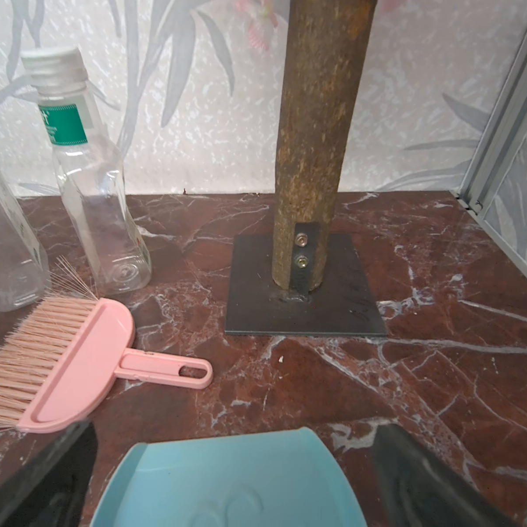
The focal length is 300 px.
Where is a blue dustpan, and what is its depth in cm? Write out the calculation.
Position in the image: (269, 478)
Edge pixels: (112, 477), (345, 477)
Size in pixels = 345 - 112 = 233 px
Actual size: about 14.4 cm
Depth = focal length * actual size / size in pixels = 300 * 14.4 / 233 = 18.5 cm
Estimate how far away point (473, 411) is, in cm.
21.2
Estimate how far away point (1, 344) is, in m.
0.284
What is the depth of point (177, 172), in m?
0.507
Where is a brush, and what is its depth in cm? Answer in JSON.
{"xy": [55, 366], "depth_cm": 25.1}
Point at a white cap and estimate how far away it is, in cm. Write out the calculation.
Position in the image: (52, 64)
Edge pixels: (25, 71), (82, 61)
Size in pixels = sqrt((82 - 25)^2 + (71 - 61)^2) = 58 px
Actual size: about 4.0 cm
Depth = focal length * actual size / size in pixels = 300 * 4.0 / 58 = 20.7 cm
